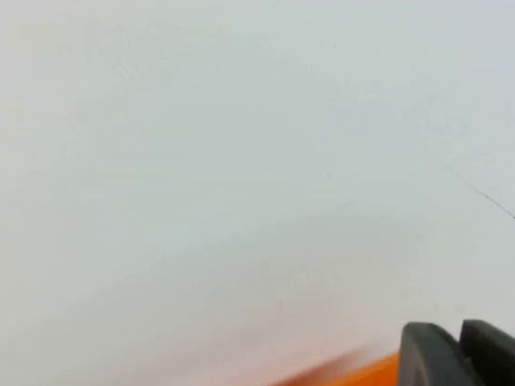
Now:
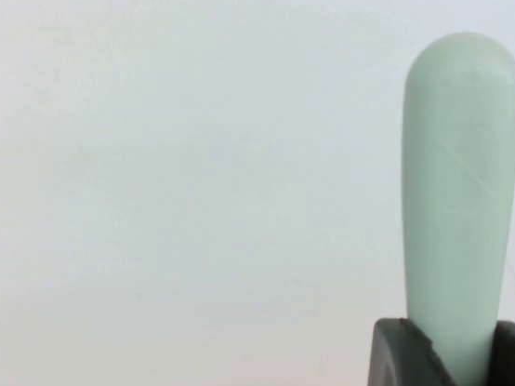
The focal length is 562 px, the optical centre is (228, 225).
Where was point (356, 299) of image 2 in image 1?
[302, 239]
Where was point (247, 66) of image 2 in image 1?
[145, 63]
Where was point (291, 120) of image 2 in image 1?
[203, 102]
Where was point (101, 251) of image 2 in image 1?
[53, 264]
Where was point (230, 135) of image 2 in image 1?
[145, 133]
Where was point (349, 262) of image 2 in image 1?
[288, 211]
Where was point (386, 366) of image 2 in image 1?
on the gripper
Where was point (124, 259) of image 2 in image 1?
[76, 265]
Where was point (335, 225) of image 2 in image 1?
[268, 184]
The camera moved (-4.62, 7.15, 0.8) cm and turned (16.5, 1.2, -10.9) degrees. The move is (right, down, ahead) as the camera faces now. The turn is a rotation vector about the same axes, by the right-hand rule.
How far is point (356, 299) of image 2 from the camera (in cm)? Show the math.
Same point in image 1: (302, 239)
Lens distortion: small
Corrected for the turn = (302, 239) rotated by (-16.5, -1.2, 10.9) degrees = (274, 419)
Parallax in y = 419 - 299 = 120 px
Pixels from centre = 419 - 225 = 194 px
Depth = (focal length * move down - pixels from centre * move ahead) / parallax = (562 * 7.15 - 194 * 0.8) / 120 = (4018.3 - 155.2) / 120 = 3863.1 / 120 = 32.2 cm
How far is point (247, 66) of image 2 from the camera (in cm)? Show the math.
Same point in image 1: (145, 63)
Lens distortion: small
Corrected for the turn = (145, 63) rotated by (-16.5, -1.2, 10.9) degrees = (153, 215)
Parallax in y = 215 - 66 = 149 px
Pixels from centre = 215 - 225 = -10 px
Depth = (focal length * move down - pixels from centre * move ahead) / parallax = (562 * 7.15 - (-10) * 0.8) / 149 = (4018.3 - (-8)) / 149 = 4026.3 / 149 = 27.0 cm
